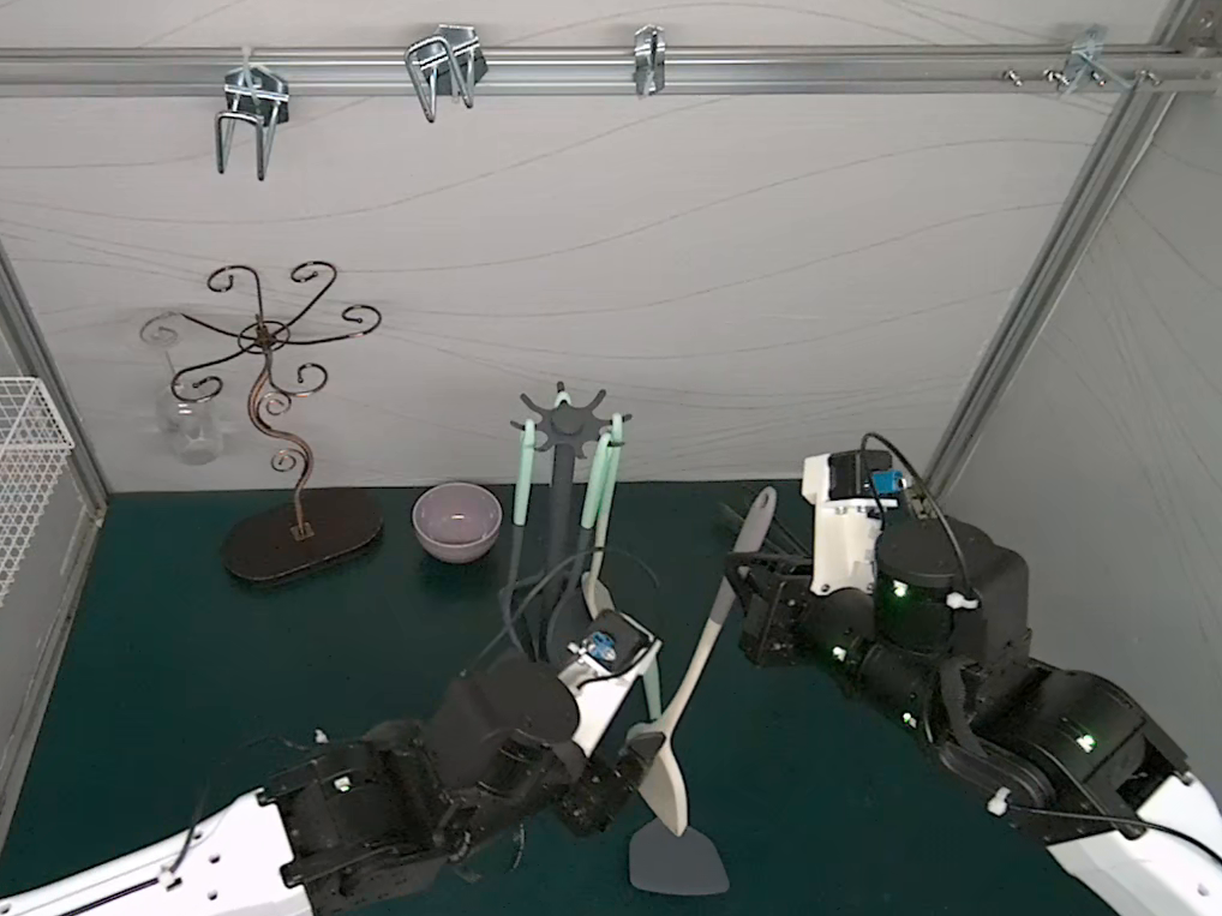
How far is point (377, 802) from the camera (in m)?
0.468
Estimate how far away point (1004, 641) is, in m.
0.454
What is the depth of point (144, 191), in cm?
92.7
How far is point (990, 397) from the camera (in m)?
1.123
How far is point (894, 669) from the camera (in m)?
0.503
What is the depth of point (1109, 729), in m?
0.439
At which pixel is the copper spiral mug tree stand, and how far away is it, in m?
(294, 545), 1.148 m
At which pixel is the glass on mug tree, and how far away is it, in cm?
(187, 419), 101.4 cm
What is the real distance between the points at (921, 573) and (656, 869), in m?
0.514
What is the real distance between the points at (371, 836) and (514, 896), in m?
0.469
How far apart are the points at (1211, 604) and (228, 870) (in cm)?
88.3
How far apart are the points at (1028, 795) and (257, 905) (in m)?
0.380
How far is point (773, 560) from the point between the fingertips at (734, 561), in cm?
7.0
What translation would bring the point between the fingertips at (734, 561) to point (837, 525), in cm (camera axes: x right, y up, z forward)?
3.7, 2.2, -10.2
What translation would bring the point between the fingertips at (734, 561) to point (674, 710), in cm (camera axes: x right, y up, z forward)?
-3.3, -12.1, 5.6
